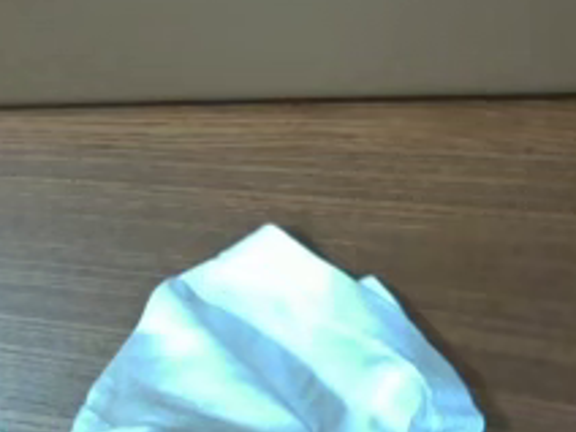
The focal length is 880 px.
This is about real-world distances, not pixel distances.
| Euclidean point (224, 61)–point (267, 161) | 0.050 metres |
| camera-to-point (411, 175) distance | 0.362 metres |
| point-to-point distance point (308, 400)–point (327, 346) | 0.021 metres |
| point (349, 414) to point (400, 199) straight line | 0.087 metres |
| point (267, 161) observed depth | 0.376 metres |
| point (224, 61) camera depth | 0.347 metres |
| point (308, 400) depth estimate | 0.334 metres |
